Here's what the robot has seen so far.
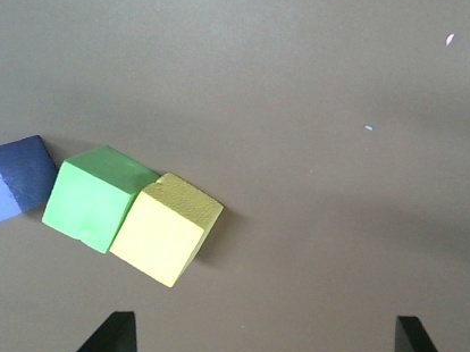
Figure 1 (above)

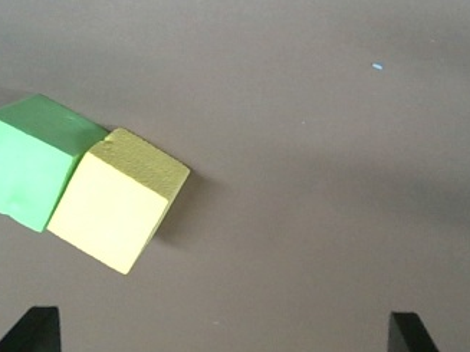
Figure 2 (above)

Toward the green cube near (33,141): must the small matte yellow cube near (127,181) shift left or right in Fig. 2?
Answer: left
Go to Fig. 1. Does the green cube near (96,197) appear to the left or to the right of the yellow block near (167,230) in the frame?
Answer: left
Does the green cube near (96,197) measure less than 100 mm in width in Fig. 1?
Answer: yes
